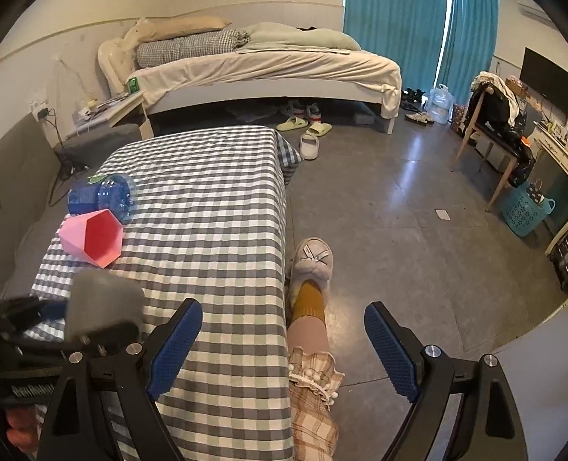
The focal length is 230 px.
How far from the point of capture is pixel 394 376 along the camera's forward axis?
6.9 centimetres

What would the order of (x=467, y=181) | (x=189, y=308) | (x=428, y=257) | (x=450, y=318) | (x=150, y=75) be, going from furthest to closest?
(x=467, y=181) → (x=150, y=75) → (x=428, y=257) → (x=450, y=318) → (x=189, y=308)

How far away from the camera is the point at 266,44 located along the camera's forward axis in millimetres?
1393

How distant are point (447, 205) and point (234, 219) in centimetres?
128.1

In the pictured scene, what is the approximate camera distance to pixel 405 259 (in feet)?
2.76

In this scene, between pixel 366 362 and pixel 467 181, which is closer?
pixel 366 362

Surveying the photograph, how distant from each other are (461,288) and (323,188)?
31.89 inches

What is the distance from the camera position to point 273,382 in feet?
0.51

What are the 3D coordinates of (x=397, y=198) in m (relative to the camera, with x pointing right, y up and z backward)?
(0.585, 0.171, -1.087)

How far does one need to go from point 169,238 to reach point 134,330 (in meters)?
0.14

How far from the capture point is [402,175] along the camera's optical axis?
123.1 cm

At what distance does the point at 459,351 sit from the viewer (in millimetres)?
571

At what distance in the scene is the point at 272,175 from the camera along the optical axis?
33.3 cm

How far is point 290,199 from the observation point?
41.92 inches

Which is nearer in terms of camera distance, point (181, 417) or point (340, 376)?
point (181, 417)

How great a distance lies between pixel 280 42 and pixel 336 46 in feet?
1.57

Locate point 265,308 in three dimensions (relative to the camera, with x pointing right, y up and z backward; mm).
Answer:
(-17, -71, -200)

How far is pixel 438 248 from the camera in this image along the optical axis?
0.88m

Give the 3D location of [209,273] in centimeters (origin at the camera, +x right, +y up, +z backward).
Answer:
(-7.6, -4.4, -22.5)

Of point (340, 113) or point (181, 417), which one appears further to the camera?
point (340, 113)

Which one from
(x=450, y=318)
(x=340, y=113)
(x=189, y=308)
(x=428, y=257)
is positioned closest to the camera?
(x=189, y=308)

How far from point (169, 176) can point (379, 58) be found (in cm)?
165.1

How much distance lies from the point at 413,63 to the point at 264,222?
3.62m
